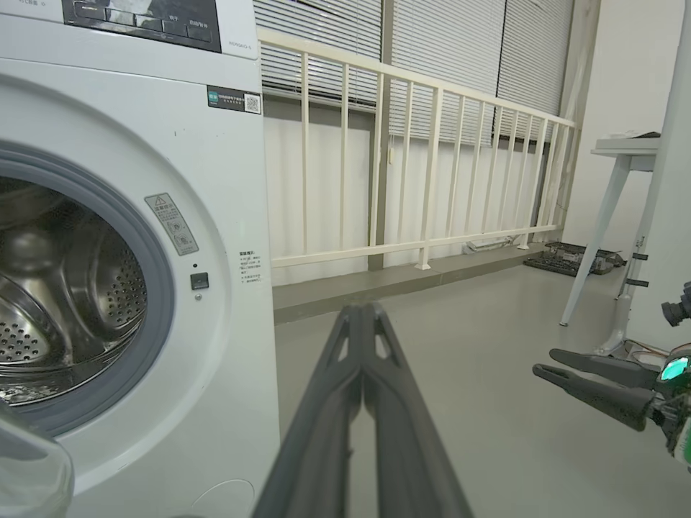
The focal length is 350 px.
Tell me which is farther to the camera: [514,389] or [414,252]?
[414,252]

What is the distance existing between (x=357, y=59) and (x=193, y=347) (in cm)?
114.4

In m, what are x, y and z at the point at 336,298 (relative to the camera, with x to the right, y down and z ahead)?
(-0.036, 0.174, 1.530)

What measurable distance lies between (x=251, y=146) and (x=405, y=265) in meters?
1.523

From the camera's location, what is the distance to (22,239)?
0.579 metres

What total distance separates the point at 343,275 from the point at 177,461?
1.307 m

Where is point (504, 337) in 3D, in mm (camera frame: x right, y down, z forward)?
(586, 293, 1274)

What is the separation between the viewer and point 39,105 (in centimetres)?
34.3

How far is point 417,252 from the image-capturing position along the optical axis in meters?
1.899

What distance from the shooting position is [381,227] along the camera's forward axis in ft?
5.554

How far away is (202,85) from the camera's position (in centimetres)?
41.6

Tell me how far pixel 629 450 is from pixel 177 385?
3.097 feet

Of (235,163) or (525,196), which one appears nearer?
(235,163)

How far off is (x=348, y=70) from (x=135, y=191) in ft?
3.516

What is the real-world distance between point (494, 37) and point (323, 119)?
1146 mm

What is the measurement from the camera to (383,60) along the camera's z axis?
144.8cm

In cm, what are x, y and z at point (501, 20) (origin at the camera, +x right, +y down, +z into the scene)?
(83.2, -128.0, 179.3)

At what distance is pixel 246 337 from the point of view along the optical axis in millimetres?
509

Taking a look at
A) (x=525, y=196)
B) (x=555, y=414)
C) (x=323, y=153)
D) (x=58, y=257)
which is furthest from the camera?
(x=525, y=196)

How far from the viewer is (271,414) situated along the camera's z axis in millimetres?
561

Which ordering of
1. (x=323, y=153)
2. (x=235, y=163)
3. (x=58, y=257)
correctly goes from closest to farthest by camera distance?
(x=235, y=163), (x=58, y=257), (x=323, y=153)

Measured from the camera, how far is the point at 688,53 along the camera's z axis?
881mm
